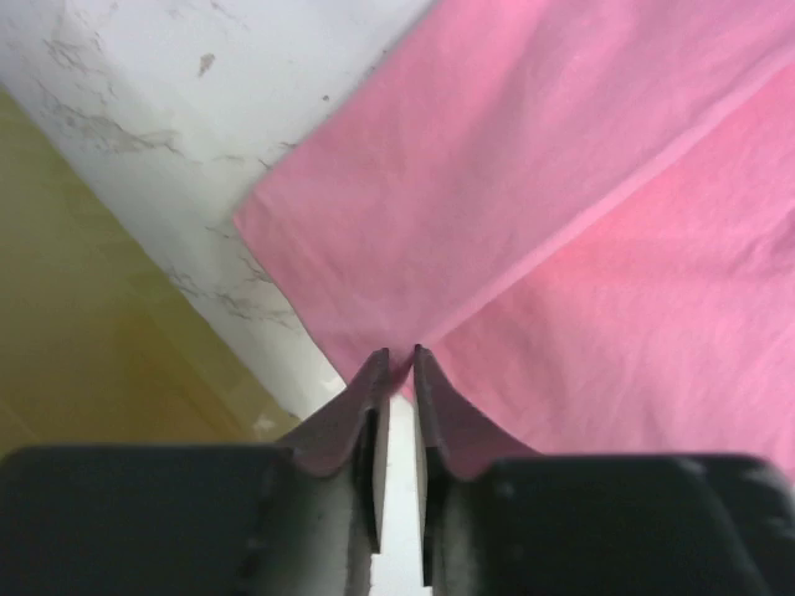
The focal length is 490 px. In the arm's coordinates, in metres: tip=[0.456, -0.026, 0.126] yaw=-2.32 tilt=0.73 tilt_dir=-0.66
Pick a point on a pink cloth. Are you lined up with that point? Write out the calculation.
Pink cloth: at (415, 224)
Going straight down, the gripper lands at: (418, 301)
Offset right in the image ≈ -0.001 m
Offset up in the image ≈ 0.041 m
Image right, in the arm's axes = (cos(yaw), sin(yaw)) = (cos(-2.32), sin(-2.32)) = (-0.681, -0.732)
Image up, in the arm's axes = (-sin(yaw), cos(yaw)) = (0.732, -0.681)
Move = offset right × image right + offset up × image up = -0.001 × (-0.681, -0.732) + 0.041 × (0.732, -0.681) = (0.031, -0.027) m
Goal = tip + move = (0.456, -0.026) + (0.031, -0.027) = (0.487, -0.053) m
Length of the move = √(0.031² + (-0.027)²) = 0.041 m
Lined up (within 0.02 m)? 0.041 ≥ 0.02, so no
